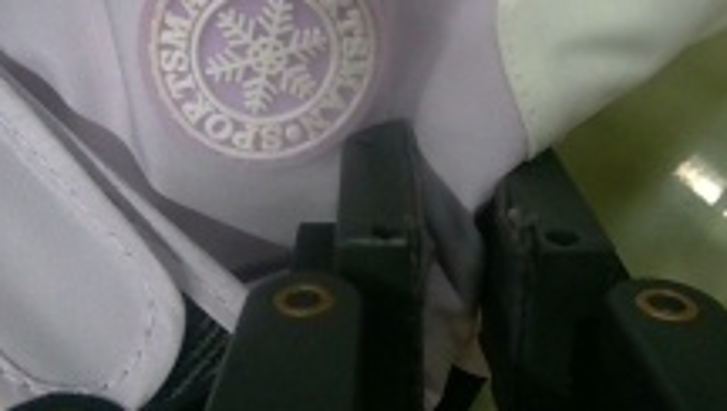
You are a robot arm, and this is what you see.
> What distance separates the cuff fabric @ (452,240) from the camera? Roughly is fine.
0.10 m
> Please tell me the depth of the round snowflake badge @ (264,48) as seen from the camera. Roughly is fine.
0.09 m
> What's the camera's distance to the spot at (405,210)? Roughly is fine.
0.08 m
> Length of the straight line joining the round snowflake badge @ (264,48) and the cuff fabric @ (452,240)? Roughly is fine.
0.03 m
> Guess how far the spot at (678,28) is from the lens. Roughly is fine.
0.09 m
> Estimate the distance from the camera to the spot at (139,234). Roughly is fine.
0.08 m
> Need to know the nearer one: the spot at (210,210) or the spot at (314,301).
the spot at (314,301)
